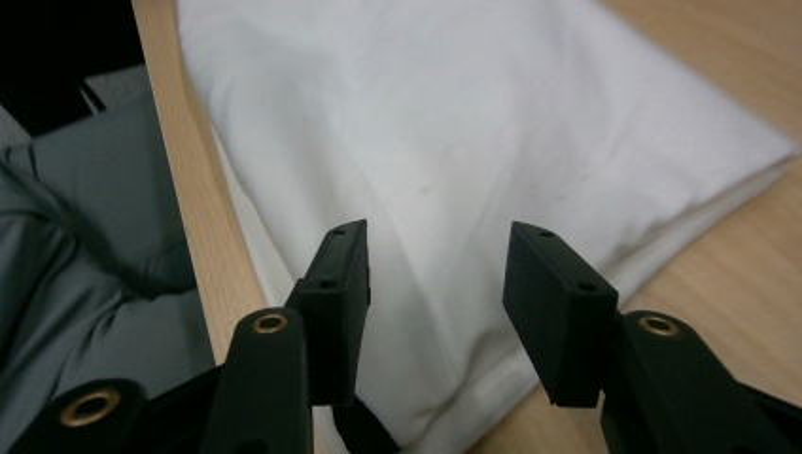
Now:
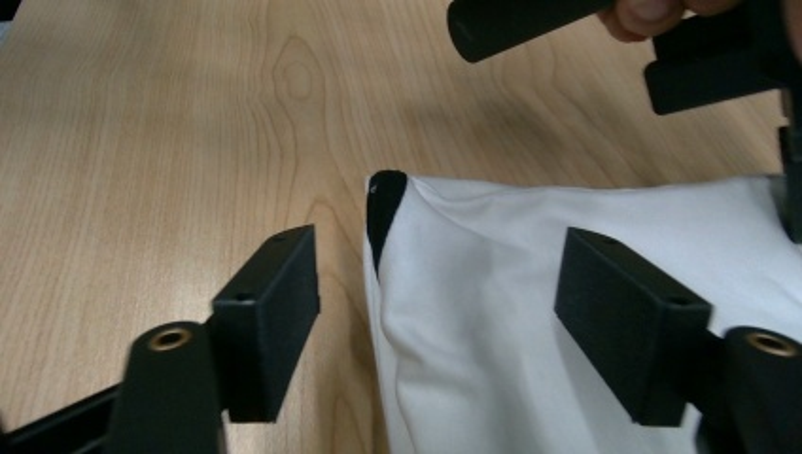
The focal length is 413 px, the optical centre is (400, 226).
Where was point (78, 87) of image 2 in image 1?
out of view
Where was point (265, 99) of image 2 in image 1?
out of view
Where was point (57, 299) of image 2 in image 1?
out of view
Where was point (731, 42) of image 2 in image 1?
out of view
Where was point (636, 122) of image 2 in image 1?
out of view
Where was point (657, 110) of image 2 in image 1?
out of view
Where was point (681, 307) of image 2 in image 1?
on the gripper
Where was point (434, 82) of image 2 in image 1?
out of view
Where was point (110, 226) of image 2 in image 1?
out of view
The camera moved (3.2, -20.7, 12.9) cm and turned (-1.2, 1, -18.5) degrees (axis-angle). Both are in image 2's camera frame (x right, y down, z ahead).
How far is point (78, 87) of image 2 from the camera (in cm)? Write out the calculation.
Same point in image 1: out of view, so can't triangulate
Depth by eye ≈ 17.0 cm
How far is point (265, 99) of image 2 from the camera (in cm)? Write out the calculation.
Same point in image 1: out of view, so can't triangulate
Depth by eye ≈ 17.5 cm
